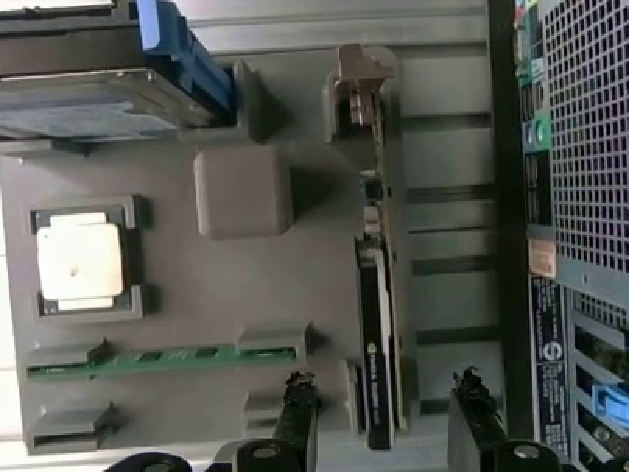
So how far away from us is the point at (597, 376) in this picture? Round it. -> It's about 30 centimeters away.
Estimate the true distance between the point at (573, 53) and the point at (374, 399). Round it. -> It comes to 17 centimeters.
Seen from the camera, which is farther off, the point at (592, 228) or the point at (237, 346)? -> Probably the point at (237, 346).
